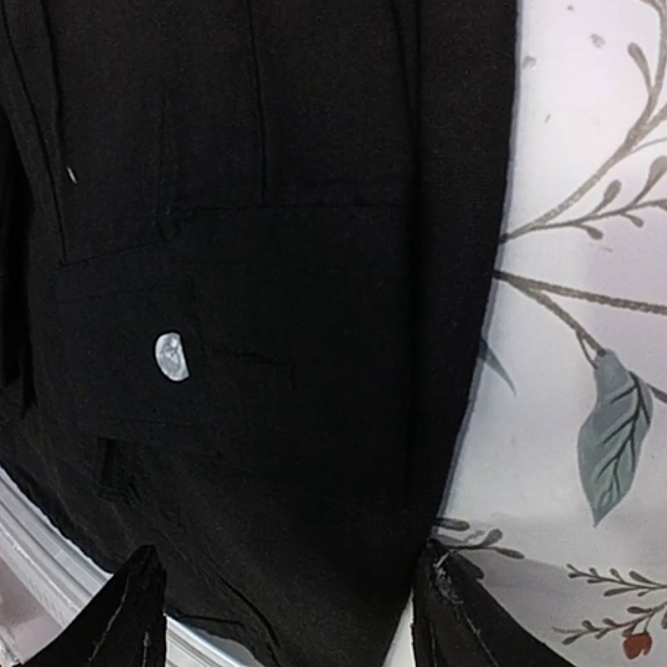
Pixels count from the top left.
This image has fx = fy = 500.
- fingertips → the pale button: 2.2 in.
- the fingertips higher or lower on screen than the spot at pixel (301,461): Lower.
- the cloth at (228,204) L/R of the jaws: Left.
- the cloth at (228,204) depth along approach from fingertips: 1.2 in.
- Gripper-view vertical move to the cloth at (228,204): Up.
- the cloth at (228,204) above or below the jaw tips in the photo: Above.
